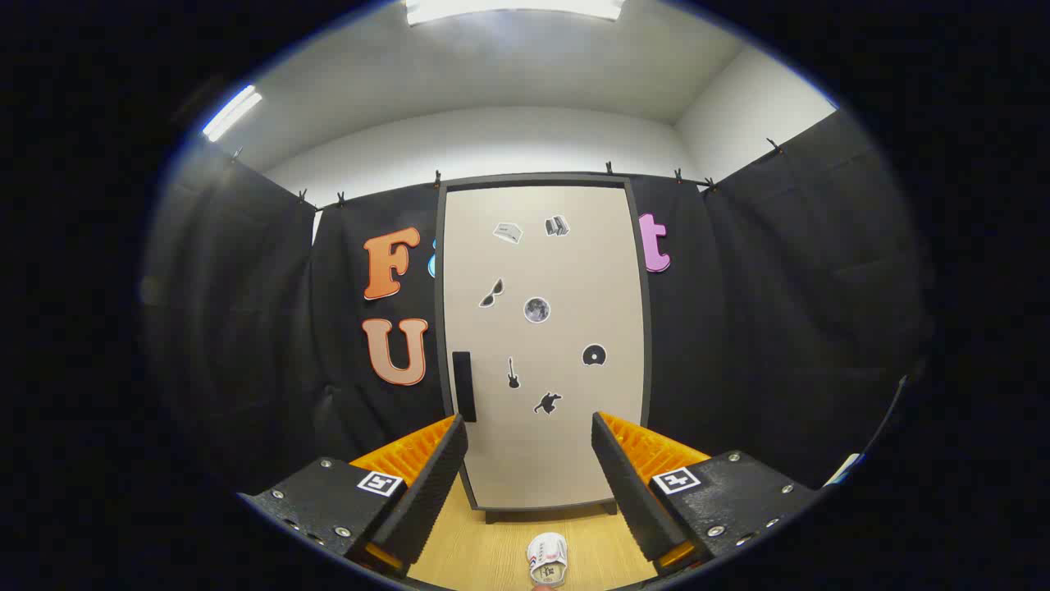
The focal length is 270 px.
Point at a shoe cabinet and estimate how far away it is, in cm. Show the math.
Position in the image: (543, 345)
Endpoints: (446, 346), (650, 336)
Size in the image = sqrt((650 - 446)**2 + (346 - 336)**2) = 204 px
Actual size ~ 35.5 cm
Distance = focal length * actual size / size in the image = 270 * 35.5 / 204 = 47.0 cm
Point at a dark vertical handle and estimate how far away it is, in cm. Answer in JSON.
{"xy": [463, 386], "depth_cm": 42.8}
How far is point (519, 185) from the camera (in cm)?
46.4
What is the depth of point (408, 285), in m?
0.945
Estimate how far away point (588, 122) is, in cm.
141.2
